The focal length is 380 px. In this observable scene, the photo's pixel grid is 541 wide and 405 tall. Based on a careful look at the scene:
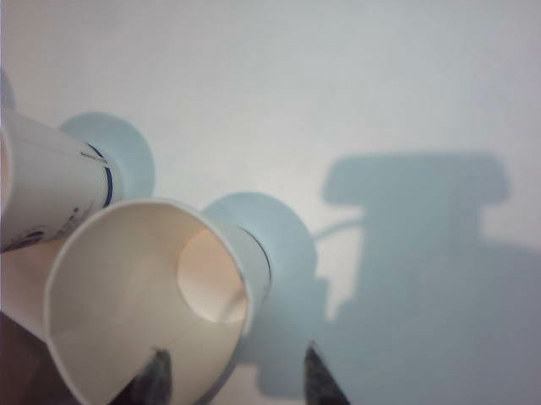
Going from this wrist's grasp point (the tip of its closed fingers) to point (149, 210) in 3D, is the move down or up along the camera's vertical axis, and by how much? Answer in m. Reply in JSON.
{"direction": "up", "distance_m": 0.034}

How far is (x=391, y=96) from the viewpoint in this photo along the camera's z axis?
19.7 centimetres

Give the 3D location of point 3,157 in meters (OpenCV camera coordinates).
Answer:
(-0.101, -0.016, 0.143)

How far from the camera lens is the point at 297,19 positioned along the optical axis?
0.21 metres

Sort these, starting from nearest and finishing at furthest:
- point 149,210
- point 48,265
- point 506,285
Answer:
point 149,210 → point 506,285 → point 48,265

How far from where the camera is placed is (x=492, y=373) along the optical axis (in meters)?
0.18

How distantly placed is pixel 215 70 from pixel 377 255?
134 millimetres

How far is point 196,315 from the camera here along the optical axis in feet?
0.69

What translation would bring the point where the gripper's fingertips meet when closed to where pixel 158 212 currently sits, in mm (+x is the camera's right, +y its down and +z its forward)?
(-37, -33, 56)

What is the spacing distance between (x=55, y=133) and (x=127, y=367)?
11.1cm

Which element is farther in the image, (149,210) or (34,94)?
(34,94)

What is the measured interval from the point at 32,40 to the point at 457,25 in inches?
9.74

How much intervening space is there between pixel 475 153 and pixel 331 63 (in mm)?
85

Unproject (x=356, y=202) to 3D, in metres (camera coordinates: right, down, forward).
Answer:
(0.042, 0.000, 0.198)

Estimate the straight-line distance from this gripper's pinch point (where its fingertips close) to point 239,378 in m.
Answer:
0.12

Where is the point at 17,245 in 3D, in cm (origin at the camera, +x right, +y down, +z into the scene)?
(-10.8, 1.8, 16.1)

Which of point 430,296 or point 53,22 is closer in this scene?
point 430,296

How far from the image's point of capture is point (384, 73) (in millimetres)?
198

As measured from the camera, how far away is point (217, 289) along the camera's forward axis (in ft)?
0.69

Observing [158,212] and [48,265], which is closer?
[158,212]

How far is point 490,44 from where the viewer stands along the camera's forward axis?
189 mm

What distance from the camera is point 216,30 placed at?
217 millimetres

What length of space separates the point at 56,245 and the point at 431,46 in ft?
0.78

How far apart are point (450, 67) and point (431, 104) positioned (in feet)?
0.07

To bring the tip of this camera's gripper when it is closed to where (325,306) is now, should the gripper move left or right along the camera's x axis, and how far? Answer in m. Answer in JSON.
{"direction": "right", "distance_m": 0.035}

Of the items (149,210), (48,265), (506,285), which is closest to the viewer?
(149,210)

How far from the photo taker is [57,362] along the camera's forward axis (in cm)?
12.9
